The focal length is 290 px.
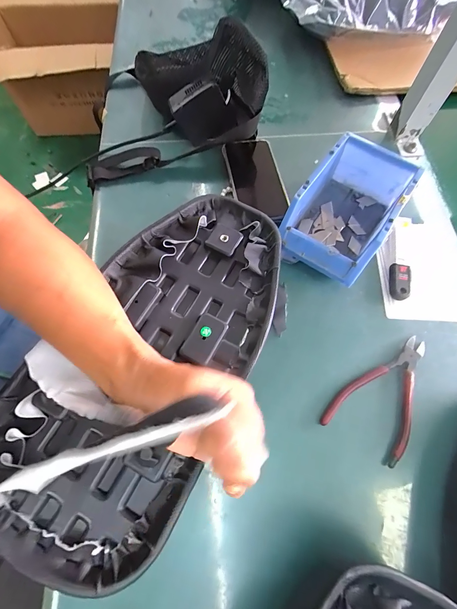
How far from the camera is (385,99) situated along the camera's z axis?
1.929 feet

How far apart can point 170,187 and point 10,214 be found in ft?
0.92

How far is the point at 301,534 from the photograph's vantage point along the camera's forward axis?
313mm

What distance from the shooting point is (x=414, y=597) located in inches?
8.63

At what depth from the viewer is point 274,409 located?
0.35 m

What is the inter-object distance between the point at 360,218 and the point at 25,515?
52.2cm

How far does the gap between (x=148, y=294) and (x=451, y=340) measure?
1.229ft

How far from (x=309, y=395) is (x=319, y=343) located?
0.07 m

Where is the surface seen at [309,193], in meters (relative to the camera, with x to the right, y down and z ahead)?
(0.111, -0.153, 0.401)

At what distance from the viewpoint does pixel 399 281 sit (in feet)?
1.29

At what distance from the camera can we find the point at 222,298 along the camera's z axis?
314 millimetres

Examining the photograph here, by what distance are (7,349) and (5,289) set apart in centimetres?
26.2

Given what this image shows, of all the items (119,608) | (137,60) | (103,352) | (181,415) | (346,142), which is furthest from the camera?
(137,60)

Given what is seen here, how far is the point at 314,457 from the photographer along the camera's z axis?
1.102 feet

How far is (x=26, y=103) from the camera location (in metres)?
1.51

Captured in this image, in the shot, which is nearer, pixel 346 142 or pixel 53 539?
pixel 53 539

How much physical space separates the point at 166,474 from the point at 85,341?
131 millimetres

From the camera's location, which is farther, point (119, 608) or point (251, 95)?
point (251, 95)

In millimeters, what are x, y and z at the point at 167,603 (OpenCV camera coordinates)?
(-62, 302, 295)

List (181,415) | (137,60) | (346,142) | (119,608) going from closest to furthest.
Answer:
(181,415) < (119,608) < (346,142) < (137,60)

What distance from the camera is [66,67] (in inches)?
50.87

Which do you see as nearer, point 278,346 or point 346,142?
point 278,346

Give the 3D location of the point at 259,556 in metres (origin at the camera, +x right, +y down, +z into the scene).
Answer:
(0.033, 0.267, 0.309)
